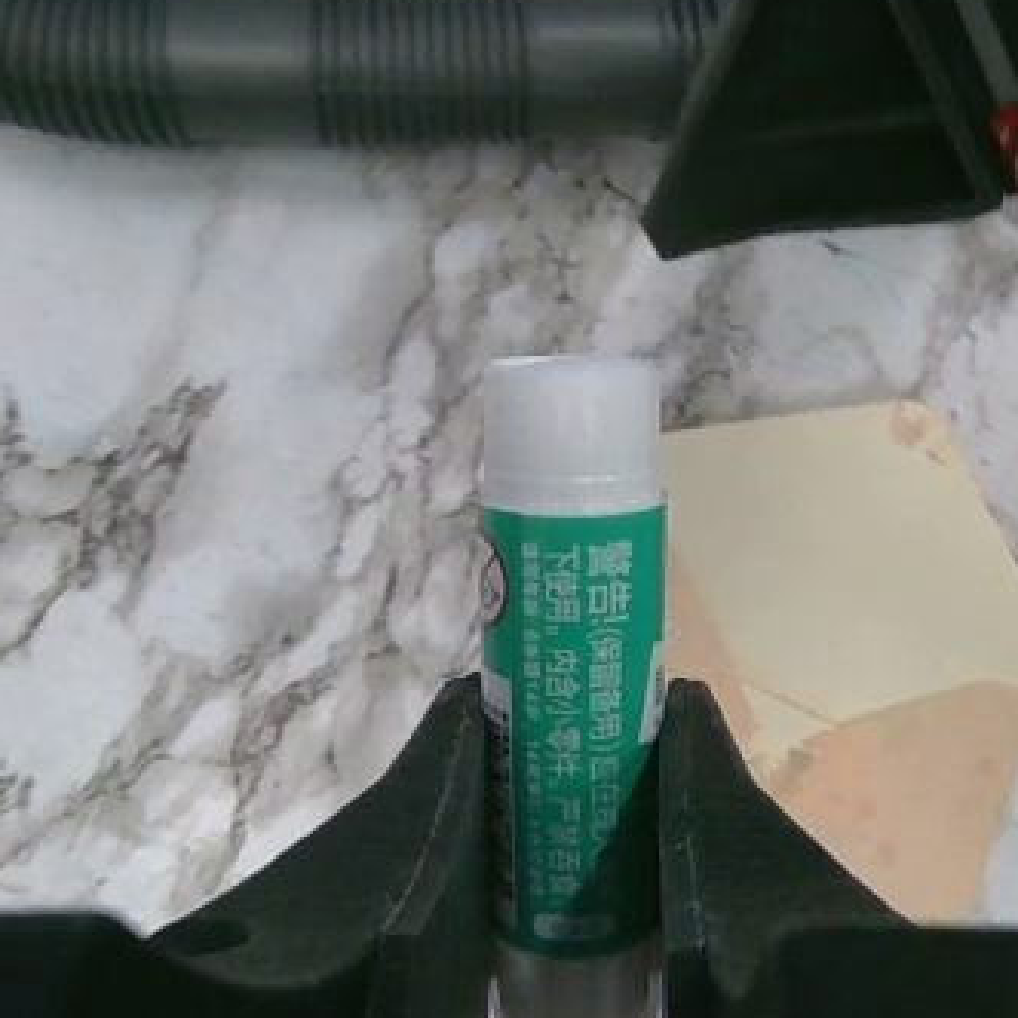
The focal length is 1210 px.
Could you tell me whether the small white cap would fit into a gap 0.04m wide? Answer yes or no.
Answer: Yes
